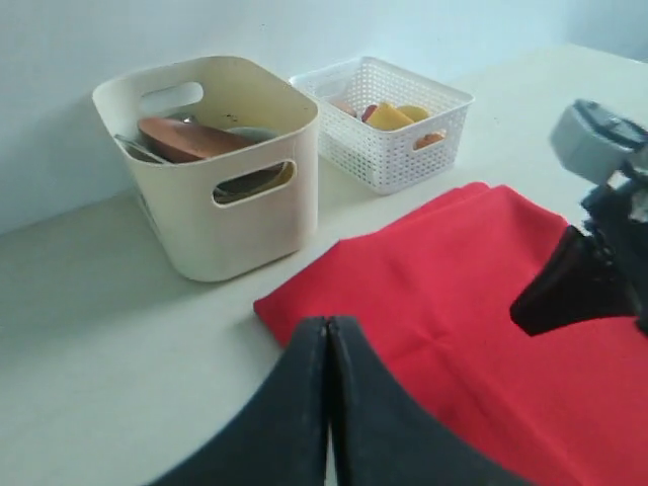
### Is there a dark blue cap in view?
no

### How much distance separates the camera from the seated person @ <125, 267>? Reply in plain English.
No seated person in view, so I can't say.

### Give the pixel coordinates of any bin.
<218, 203>

